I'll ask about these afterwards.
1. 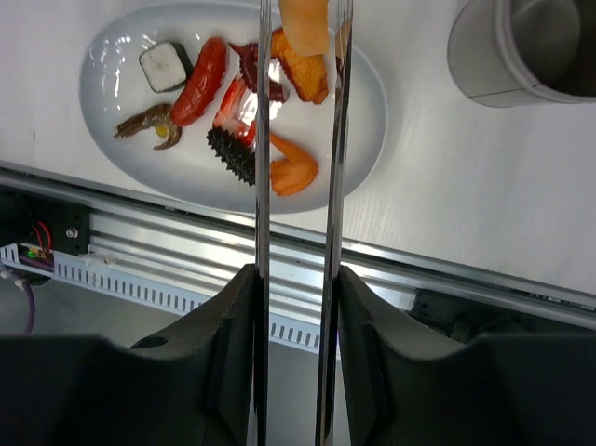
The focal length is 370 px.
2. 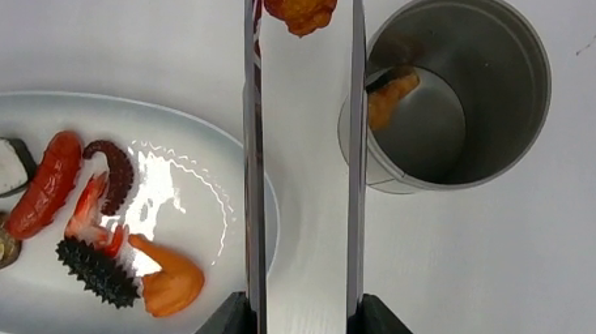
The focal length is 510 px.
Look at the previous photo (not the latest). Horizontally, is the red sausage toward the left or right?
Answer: Left.
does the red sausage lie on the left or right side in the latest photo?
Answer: Left.
